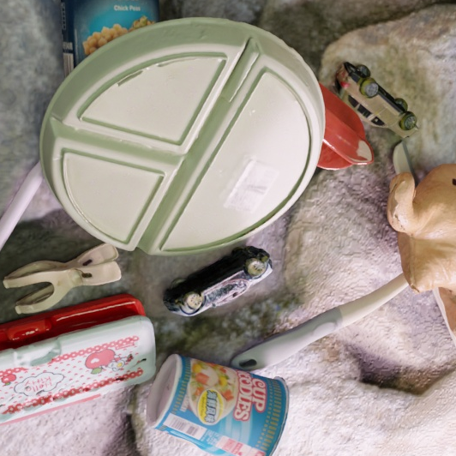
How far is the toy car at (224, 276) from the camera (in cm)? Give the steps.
Endpoints: (168, 310), (269, 254)
Actual span ≈ 10.4 cm
Span in the image = √((269 - 168)² + (310 - 254)²) = 115 px
Focal length ≈ 790 px
Distance from the camera = focal length × actual span / span in the image = 790 × 10.4 / 115 = 71.4 cm
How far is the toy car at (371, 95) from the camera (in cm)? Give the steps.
Endpoints: (338, 67), (412, 134)
Actual span ≈ 9.0 cm
Span in the image = √((412 - 338)² + (134 - 67)²) = 100 px
Distance from the camera = focal length × actual span / span in the image = 790 × 9.0 / 100 = 71.1 cm
